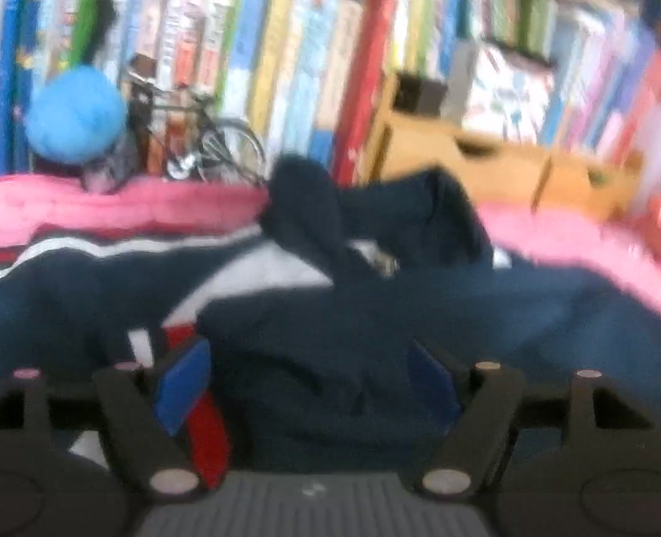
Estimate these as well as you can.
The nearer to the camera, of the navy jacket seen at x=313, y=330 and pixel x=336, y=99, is the navy jacket seen at x=313, y=330.
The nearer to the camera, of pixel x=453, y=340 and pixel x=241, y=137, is pixel x=453, y=340.
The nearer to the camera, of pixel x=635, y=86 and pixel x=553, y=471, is pixel x=553, y=471.
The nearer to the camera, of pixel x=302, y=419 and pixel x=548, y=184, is pixel x=302, y=419.
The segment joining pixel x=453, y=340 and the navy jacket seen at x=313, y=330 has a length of 7.6 centimeters.
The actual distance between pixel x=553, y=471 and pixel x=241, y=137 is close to 38.2 centimeters.
